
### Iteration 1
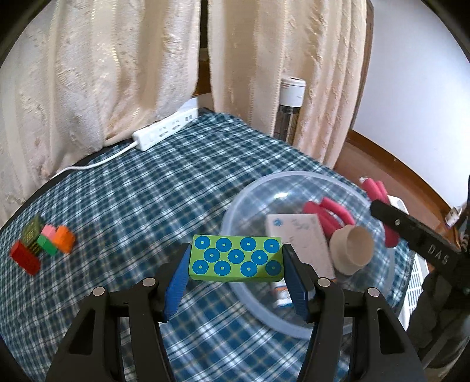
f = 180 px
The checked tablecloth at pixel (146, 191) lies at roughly 27.8 cm from the camera.
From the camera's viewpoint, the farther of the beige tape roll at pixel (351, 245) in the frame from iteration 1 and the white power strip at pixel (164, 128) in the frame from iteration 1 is the white power strip.
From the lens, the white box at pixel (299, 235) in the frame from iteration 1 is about 18.4 cm away.

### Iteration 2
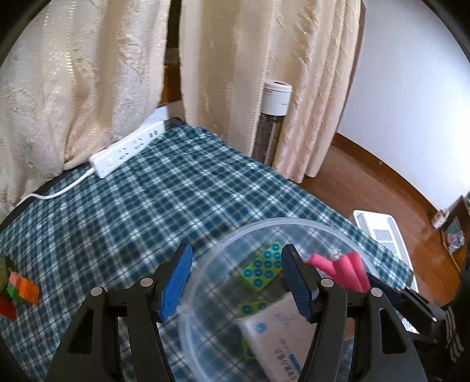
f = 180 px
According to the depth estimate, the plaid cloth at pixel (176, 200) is 26.1 cm from the camera.
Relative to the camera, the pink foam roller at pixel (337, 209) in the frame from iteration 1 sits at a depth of 22.5 cm.

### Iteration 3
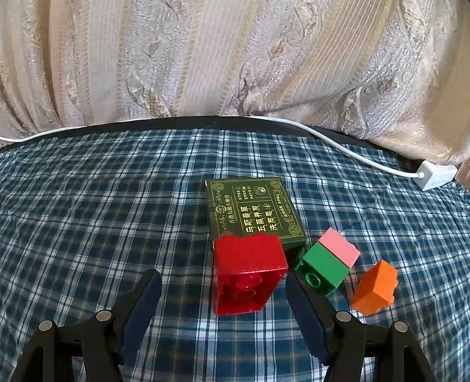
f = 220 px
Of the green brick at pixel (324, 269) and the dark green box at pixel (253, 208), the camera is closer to the green brick.
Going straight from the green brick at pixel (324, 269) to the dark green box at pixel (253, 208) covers 6.6 cm.

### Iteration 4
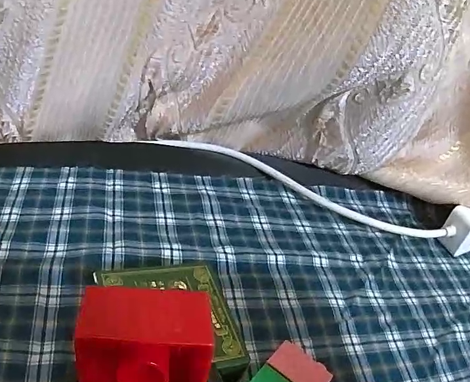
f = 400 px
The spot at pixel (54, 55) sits 29.9 cm from the camera.
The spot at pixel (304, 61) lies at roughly 31.3 cm from the camera.
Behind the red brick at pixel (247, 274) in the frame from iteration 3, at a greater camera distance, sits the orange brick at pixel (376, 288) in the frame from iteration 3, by 2.7 cm.
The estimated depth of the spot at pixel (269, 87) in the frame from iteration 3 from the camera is 29.1 cm.

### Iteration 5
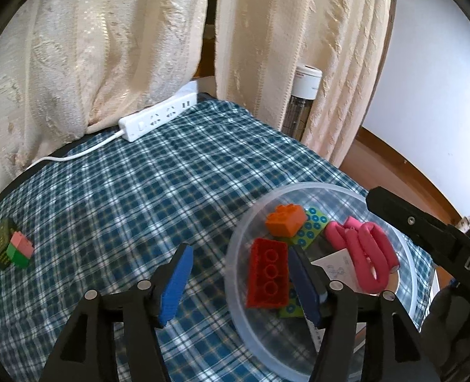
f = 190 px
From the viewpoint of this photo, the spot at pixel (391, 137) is 173.3 cm away.
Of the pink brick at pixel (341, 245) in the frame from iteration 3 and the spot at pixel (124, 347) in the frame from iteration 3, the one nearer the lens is the spot at pixel (124, 347) in the frame from iteration 3.
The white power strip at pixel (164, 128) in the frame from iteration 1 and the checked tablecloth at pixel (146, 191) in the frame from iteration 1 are 18.9 cm apart.
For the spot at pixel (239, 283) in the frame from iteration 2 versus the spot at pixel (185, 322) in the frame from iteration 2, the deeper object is the spot at pixel (239, 283) in the frame from iteration 2.
